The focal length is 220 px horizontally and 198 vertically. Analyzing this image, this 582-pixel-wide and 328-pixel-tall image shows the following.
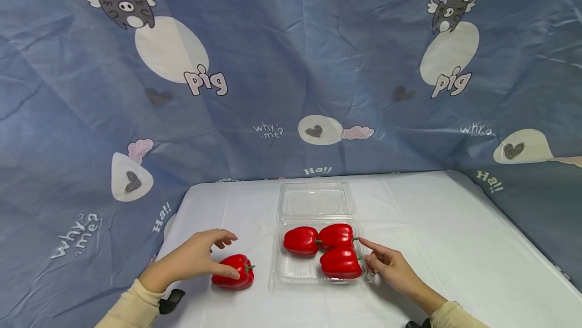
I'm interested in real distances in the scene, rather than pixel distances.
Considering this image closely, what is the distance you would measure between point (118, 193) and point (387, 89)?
0.647m

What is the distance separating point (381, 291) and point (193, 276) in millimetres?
407

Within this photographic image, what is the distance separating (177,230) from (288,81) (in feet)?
1.818

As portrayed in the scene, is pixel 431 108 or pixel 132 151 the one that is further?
pixel 431 108

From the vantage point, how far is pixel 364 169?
77.7 centimetres

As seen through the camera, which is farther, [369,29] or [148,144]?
[148,144]

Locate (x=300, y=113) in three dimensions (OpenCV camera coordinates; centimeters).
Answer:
(0.9, -14.4, 56.2)

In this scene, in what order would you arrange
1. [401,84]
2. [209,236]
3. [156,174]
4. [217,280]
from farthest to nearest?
[156,174], [401,84], [217,280], [209,236]

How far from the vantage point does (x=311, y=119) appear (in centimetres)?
57.0

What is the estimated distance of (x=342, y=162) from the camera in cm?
73.7

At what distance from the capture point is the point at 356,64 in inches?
18.97

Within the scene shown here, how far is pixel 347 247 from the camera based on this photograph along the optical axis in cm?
50.9

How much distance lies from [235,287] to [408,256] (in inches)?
17.06

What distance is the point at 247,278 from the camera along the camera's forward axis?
1.601 ft

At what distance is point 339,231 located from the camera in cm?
54.7

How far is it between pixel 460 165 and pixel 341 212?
1.567ft

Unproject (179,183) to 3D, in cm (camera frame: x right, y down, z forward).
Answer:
(-37.6, 7.1, 70.1)

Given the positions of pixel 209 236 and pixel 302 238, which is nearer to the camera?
pixel 209 236

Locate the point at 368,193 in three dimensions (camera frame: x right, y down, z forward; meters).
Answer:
(0.238, 0.109, 0.725)

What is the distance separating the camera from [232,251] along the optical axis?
1.891 ft

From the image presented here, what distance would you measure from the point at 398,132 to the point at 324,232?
0.391 m

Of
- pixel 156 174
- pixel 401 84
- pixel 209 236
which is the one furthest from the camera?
pixel 156 174

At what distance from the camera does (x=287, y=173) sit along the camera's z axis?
2.543 feet
